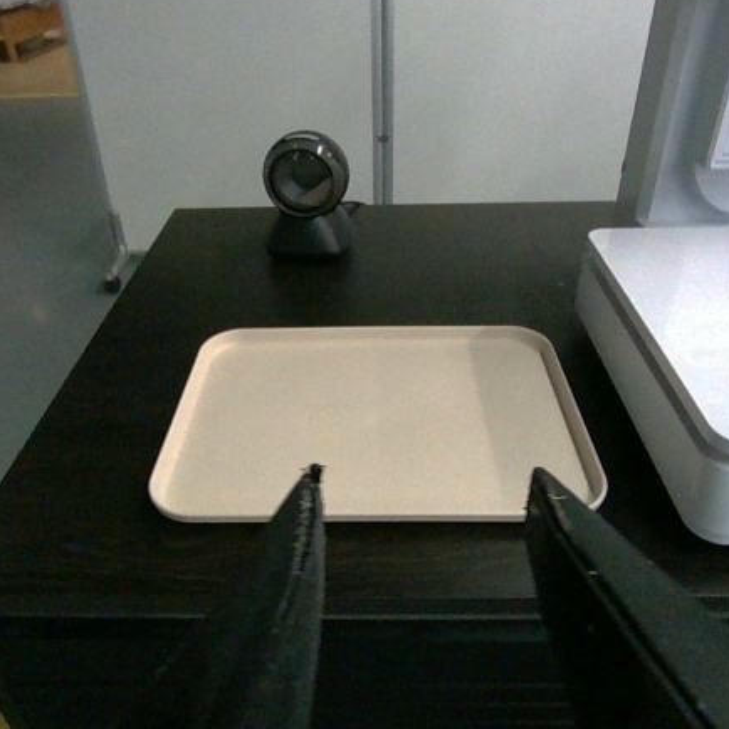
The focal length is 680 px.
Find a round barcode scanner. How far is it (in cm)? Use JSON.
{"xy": [306, 170], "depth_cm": 71.0}
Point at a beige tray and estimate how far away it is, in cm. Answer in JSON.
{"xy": [430, 422], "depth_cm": 51.2}
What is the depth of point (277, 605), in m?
0.07
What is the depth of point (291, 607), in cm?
7.2
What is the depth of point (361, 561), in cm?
41.3
